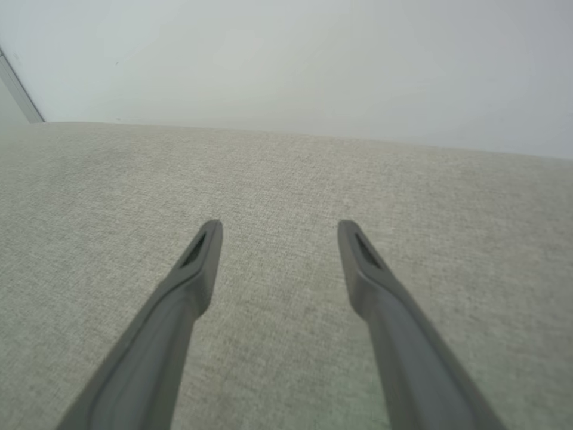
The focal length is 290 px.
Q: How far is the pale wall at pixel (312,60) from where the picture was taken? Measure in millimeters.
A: Looks like 395 mm.
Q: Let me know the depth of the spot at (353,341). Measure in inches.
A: Somewhere near 4.6 in.
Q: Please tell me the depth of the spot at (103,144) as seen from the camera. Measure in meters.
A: Around 0.312 m.
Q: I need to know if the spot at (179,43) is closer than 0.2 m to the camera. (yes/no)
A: no
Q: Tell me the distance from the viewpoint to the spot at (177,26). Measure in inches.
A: I'd estimate 17.0 in.
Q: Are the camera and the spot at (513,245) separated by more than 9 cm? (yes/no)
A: yes
